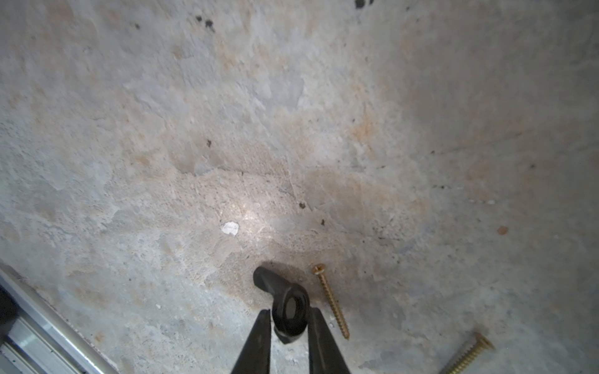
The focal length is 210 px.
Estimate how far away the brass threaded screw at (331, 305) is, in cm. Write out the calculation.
True span ≈ 3.8 cm
Opposite edges: (317, 264), (342, 335)
Span in the image = √((342 - 317)² + (335 - 264)²) = 75 px
Distance from the camera = focal length × true span / span in the image = 210 × 3.8 / 75 = 10.6 cm
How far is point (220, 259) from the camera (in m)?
0.110
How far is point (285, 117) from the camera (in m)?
0.092
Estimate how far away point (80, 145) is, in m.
0.111
